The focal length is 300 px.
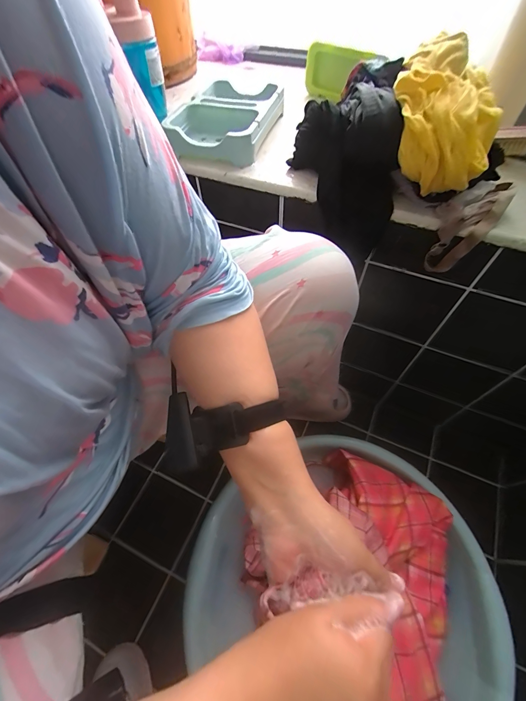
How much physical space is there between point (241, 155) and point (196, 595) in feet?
2.183

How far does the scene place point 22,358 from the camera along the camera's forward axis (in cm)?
15.4

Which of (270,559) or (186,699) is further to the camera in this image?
(270,559)

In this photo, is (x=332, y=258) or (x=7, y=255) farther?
(x=332, y=258)

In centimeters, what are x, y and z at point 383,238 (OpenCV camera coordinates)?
(16.8, -15.6, 41.2)

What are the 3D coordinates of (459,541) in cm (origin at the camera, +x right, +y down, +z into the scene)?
(30.9, 30.1, 46.5)

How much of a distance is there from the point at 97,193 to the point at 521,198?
1.580ft

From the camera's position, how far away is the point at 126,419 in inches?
11.89

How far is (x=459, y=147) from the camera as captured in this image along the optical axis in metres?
0.298

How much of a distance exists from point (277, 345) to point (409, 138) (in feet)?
0.861

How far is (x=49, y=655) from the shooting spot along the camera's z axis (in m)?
0.253

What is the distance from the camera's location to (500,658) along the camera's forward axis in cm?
39.3

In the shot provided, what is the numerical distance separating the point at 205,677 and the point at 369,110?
21.74 inches

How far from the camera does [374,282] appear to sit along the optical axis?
49.8 cm

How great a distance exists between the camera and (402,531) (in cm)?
44.3

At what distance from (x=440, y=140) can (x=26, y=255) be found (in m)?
0.370

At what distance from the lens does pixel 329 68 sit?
20.98 inches

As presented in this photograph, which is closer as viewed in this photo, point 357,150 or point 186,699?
point 186,699

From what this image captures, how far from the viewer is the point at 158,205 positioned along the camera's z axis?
194 mm

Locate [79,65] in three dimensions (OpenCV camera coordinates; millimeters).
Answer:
(-79, -123, 127)

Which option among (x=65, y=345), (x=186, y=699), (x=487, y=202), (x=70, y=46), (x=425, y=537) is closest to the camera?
(x=70, y=46)

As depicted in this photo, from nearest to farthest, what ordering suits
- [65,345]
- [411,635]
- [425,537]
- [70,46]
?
[70,46] < [65,345] < [411,635] < [425,537]

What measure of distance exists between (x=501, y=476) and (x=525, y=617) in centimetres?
25.3
